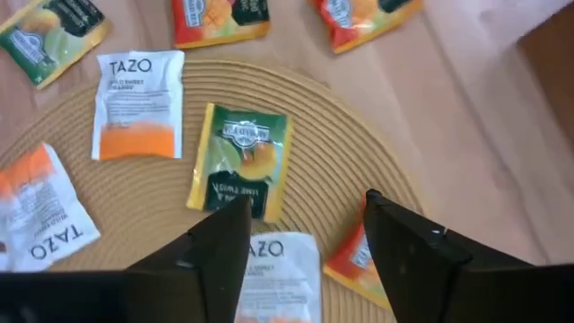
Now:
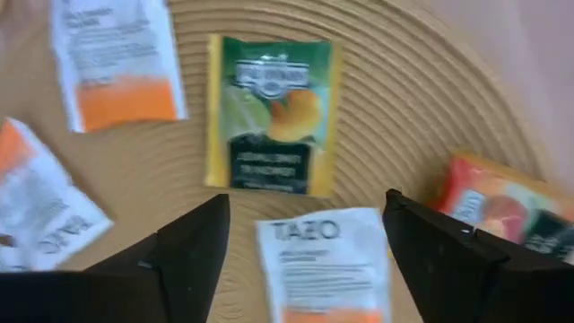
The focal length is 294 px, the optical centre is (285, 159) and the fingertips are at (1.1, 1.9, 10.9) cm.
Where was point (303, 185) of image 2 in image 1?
[259, 212]
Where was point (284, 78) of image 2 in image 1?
[254, 135]
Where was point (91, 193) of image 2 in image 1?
[89, 209]
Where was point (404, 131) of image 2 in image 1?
[332, 179]
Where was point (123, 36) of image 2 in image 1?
[147, 97]
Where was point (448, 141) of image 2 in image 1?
[362, 188]
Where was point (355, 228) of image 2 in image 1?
[296, 248]
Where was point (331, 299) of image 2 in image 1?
[274, 310]
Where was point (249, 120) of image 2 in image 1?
[226, 161]
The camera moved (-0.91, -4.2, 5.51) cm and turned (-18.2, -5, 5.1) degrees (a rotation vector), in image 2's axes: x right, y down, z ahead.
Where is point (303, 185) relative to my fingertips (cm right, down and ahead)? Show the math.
In image 1: (259, 212)
Lens distortion: small
Corrected for the turn = (259, 212) rotated by (18.2, 5, -5.1) degrees = (286, 119)
Disparity in y = 119 - 185 = -66 px
Pixels from centre = 119 - 159 = -40 px
Depth = (focal length * move down - pixels from centre * move ahead) / disparity = (294 * (-4.2) - (-40) * 5.51) / (-66) = (-1234.8 - (-220.4)) / (-66) = -1014.4 / (-66) = 15.4 cm
Right of the camera = (x - centre x) * depth / focal length = (303 - 285) * 15.4 / 294 = 0.9 cm
Down from the camera = (y - centre y) * depth / focal length = (185 - 159) * 15.4 / 294 = 1.4 cm
From the fingertips = (right, down, depth) - fingertips = (0.9, 1.4, 15.4) - (1.1, 1.9, 10.9) = (-0.2, -0.5, 4.5) cm
Is that point where the fingertips would close? no
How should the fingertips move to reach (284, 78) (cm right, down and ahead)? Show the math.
In image 1: (254, 135)
Lens distortion: small
Corrected for the turn = (254, 135) rotated by (18.2, 5, -5.1) degrees = (272, 38)
Disparity in y = 38 - 78 = -40 px
Pixels from centre = 38 - 159 = -121 px
Depth = (focal length * move down - pixels from centre * move ahead) / disparity = (294 * (-4.2) - (-121) * 5.51) / (-40) = (-1234.8 - (-666.71)) / (-40) = -568.09 / (-40) = 14.2 cm
Right of the camera = (x - centre x) * depth / focal length = (284 - 285) * 14.2 / 294 = 0.0 cm
Down from the camera = (y - centre y) * depth / focal length = (78 - 159) * 14.2 / 294 = -3.9 cm
From the fingertips = (right, down, depth) - fingertips = (0.0, -3.9, 14.2) - (1.1, 1.9, 10.9) = (-1.1, -5.8, 3.3) cm
Is that point where the fingertips would close? no
